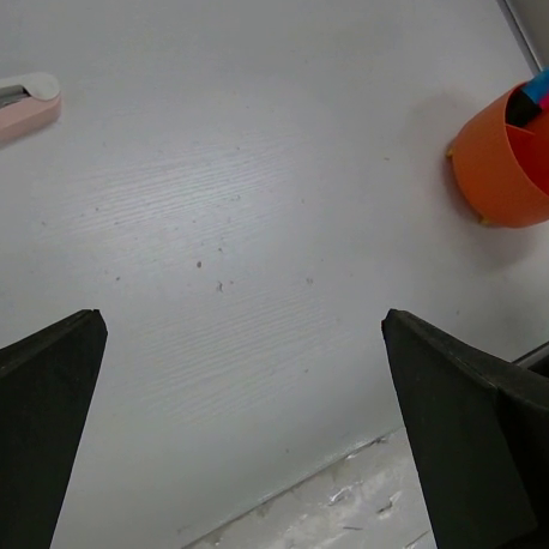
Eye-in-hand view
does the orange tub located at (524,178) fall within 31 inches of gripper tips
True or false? true
